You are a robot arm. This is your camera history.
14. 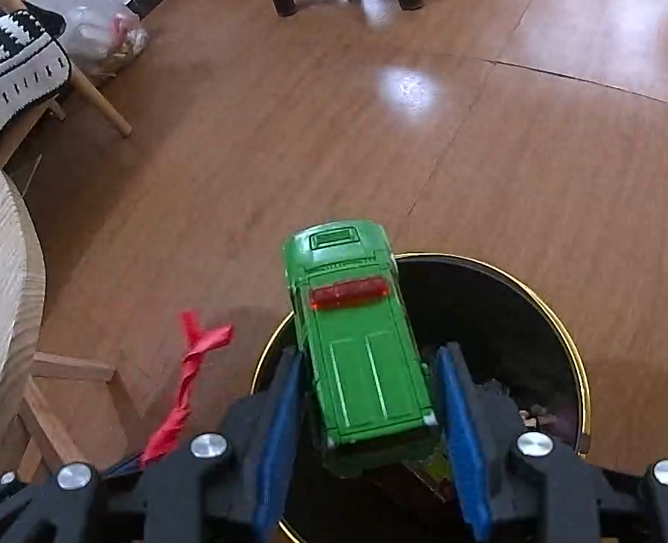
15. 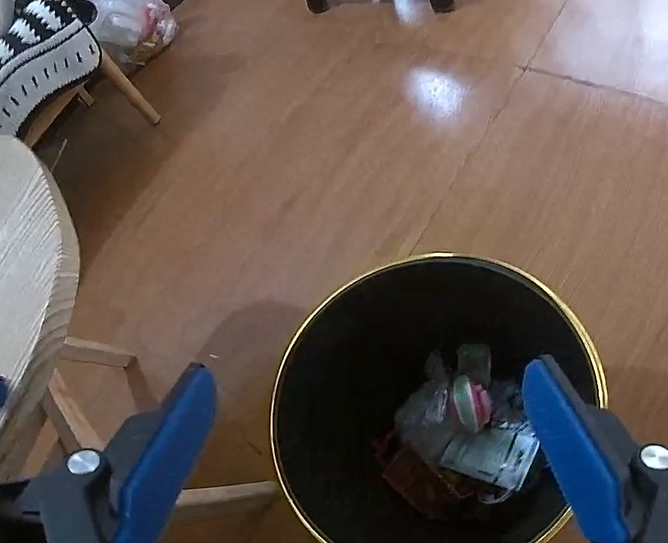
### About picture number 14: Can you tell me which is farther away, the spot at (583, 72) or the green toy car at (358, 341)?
The spot at (583, 72)

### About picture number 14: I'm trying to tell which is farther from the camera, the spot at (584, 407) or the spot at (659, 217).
The spot at (659, 217)

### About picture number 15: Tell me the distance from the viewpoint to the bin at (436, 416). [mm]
457mm

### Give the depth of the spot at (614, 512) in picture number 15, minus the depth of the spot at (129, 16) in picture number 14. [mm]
-1293mm

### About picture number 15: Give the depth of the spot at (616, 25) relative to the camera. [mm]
718mm

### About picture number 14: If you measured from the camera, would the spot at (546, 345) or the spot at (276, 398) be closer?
The spot at (276, 398)

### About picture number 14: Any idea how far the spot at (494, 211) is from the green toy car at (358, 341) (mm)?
562mm

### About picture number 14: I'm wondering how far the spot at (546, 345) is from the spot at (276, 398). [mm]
266mm

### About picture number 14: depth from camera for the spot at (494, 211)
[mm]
623mm

